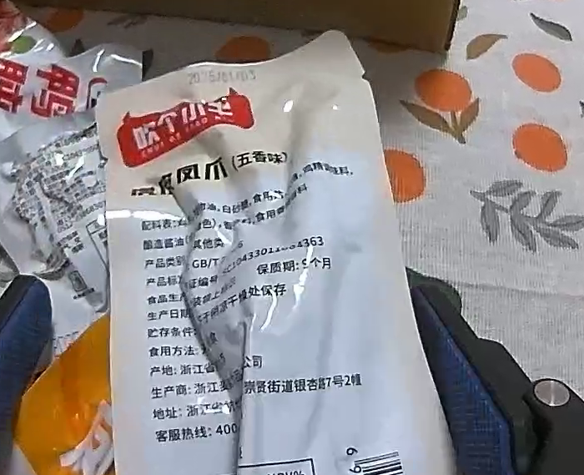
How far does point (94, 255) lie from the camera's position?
121 millimetres

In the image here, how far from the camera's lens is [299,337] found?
0.098 meters

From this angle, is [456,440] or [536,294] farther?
[536,294]

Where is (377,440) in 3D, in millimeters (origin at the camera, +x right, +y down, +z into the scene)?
(16, 38, 90)

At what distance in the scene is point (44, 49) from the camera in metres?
0.157

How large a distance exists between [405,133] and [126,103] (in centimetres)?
8.7

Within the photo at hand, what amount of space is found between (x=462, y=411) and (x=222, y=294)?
0.054 metres

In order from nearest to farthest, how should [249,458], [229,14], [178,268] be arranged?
[249,458] → [178,268] → [229,14]

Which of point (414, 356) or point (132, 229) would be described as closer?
point (414, 356)

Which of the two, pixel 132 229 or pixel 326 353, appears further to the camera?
pixel 132 229

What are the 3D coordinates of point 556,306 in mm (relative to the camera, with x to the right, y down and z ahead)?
(73, 22, 127)

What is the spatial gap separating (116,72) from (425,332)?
0.436 feet

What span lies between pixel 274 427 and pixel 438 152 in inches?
4.01

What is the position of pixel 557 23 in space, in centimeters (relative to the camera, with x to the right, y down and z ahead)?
(12.0, -8.6, 18.9)

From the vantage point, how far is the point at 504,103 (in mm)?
166

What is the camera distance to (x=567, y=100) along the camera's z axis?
0.543 feet

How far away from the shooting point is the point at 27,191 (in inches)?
5.14

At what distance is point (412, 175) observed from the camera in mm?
152

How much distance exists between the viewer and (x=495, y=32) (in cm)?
18.6

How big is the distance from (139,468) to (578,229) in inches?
5.22

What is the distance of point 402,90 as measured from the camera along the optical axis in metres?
0.169

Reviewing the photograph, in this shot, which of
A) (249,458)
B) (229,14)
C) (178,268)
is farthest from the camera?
(229,14)
